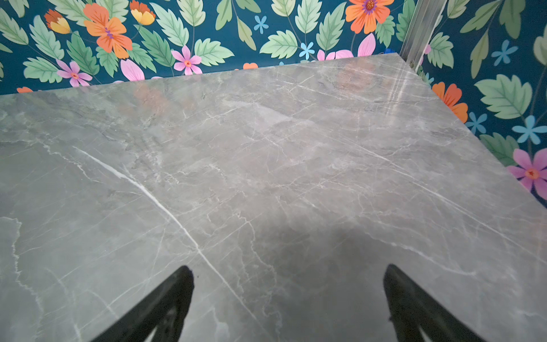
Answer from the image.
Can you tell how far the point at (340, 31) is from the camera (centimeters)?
around 36.7 centimeters
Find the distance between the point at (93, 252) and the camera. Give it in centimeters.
around 18.6 centimeters
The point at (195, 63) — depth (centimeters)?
around 39.3 centimeters
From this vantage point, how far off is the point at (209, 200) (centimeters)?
around 21.2 centimeters
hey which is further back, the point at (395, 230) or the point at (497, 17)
the point at (497, 17)
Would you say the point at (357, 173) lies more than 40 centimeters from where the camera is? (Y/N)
N
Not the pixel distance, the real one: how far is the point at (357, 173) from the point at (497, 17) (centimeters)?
around 27.5 centimeters
